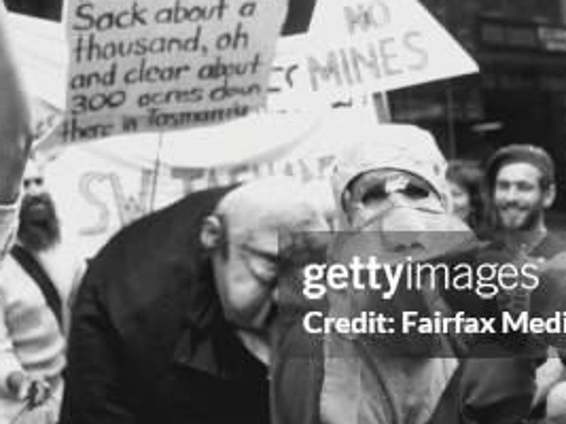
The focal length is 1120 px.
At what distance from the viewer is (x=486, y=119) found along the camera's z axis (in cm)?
569

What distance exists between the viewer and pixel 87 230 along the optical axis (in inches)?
200

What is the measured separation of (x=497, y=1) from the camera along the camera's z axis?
1003 centimetres

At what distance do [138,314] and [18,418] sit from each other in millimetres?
1300

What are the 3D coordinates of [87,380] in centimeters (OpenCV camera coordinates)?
(-42, 36, 241)

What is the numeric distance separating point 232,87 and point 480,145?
4.41 feet

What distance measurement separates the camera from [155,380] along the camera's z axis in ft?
7.76

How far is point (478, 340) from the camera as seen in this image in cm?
147

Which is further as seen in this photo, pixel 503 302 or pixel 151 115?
pixel 151 115

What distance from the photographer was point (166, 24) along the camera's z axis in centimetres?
369

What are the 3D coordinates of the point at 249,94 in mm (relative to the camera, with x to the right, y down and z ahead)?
(-118, -409, 3883)

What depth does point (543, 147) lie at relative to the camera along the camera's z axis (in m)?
4.20

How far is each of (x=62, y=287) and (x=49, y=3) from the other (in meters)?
4.12

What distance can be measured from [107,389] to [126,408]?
61mm

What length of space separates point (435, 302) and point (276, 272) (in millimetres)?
757

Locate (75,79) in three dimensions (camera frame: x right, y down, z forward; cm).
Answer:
(-67, -43, 357)

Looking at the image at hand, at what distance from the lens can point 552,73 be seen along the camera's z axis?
7.55m

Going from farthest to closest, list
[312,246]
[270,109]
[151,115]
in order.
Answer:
[270,109], [151,115], [312,246]

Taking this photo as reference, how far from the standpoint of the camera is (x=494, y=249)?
1.51 meters

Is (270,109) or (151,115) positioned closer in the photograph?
(151,115)

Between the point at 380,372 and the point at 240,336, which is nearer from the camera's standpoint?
the point at 380,372

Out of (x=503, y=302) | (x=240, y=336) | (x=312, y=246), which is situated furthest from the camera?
(x=240, y=336)

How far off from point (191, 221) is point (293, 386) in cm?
95
